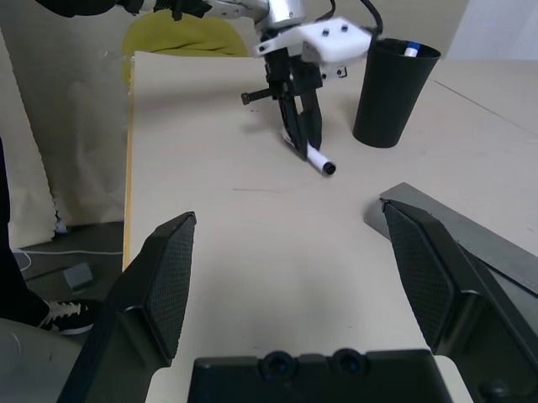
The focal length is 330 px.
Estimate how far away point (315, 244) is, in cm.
29.1
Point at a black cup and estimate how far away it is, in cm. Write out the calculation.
Location: (395, 77)
Endpoints: (360, 141), (403, 56)
Apparent size = sqrt((403 - 360)^2 + (141 - 56)^2) = 95 px
Actual size: about 11.7 cm
Distance from the camera = focal length * actual size / apparent size = 330 * 11.7 / 95 = 40.6 cm
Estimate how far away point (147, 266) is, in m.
0.092
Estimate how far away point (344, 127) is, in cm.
47.9
